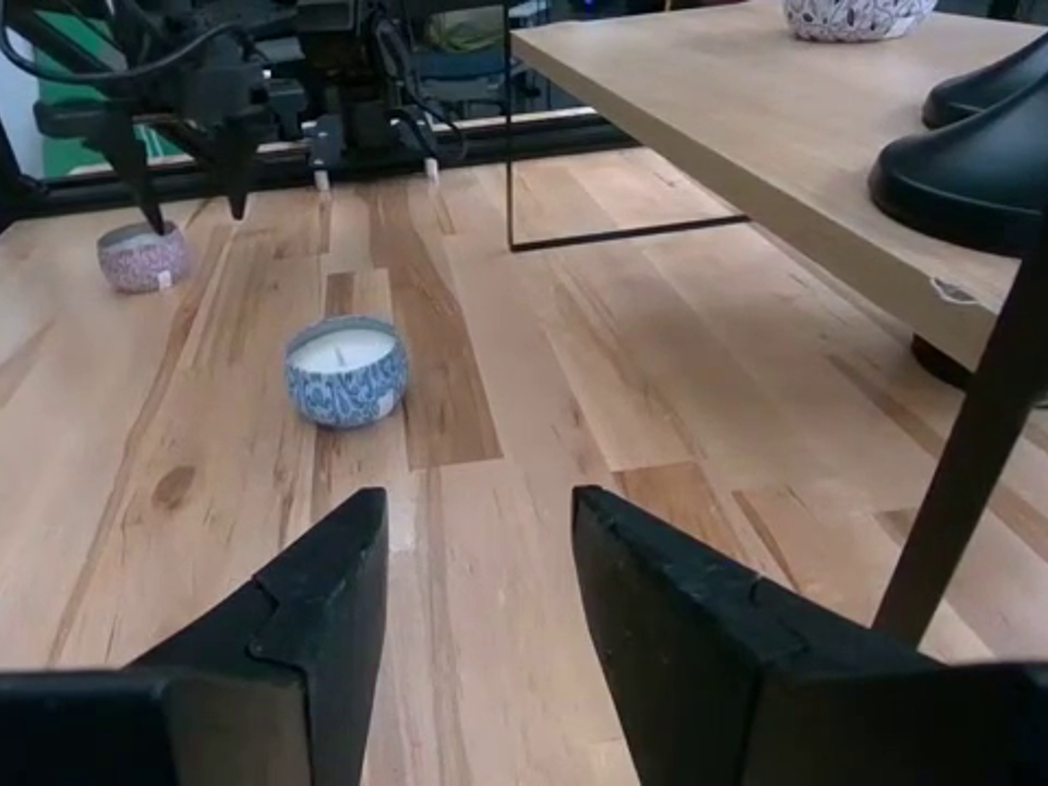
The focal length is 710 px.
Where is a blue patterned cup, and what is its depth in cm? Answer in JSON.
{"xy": [346, 356], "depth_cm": 35.7}
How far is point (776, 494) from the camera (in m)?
0.294
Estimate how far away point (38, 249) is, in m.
0.621
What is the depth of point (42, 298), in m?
0.532
